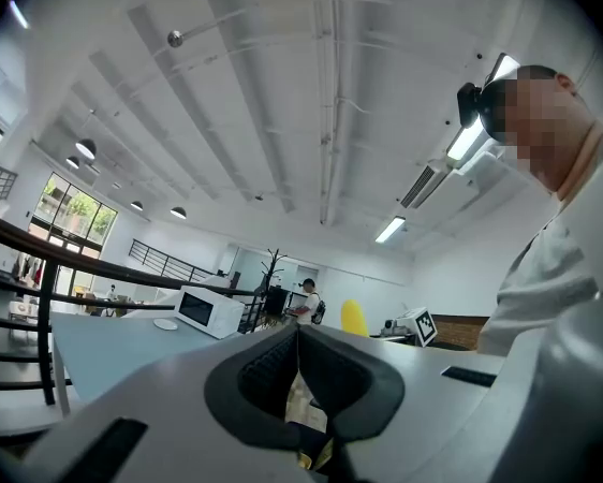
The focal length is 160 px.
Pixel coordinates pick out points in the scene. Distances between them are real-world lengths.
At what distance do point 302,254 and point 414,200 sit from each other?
3.293m

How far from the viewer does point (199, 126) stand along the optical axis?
2.576m

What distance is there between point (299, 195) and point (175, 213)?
3.685m

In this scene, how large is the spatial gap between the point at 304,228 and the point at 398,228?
2.736 meters

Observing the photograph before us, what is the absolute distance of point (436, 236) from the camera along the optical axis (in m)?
3.300

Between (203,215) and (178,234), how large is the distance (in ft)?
4.229

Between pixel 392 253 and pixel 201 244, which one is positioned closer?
pixel 392 253

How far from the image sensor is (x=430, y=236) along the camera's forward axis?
3417mm

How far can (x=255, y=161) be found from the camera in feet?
11.457

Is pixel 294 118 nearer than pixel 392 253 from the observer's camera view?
Yes

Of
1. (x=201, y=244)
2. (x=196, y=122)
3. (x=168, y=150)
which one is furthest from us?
(x=201, y=244)

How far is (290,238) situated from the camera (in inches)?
193.64

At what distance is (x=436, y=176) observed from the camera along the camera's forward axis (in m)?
1.527

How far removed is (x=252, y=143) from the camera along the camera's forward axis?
9.615 feet

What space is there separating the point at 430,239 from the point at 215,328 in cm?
467.2

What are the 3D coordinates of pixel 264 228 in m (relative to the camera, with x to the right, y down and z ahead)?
(-1.190, -0.438, 5.122)

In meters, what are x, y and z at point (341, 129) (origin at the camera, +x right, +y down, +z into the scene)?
(0.553, -1.526, 1.939)

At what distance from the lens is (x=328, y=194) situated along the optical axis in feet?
11.161

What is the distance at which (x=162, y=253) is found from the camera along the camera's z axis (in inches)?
197.27

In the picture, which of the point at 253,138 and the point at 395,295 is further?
the point at 395,295

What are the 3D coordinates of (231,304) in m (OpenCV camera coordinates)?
(-0.507, 0.454, 1.064)

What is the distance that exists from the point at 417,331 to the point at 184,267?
6.288 m

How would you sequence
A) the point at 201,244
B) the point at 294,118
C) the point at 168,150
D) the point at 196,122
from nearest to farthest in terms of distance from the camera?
the point at 294,118 → the point at 196,122 → the point at 168,150 → the point at 201,244
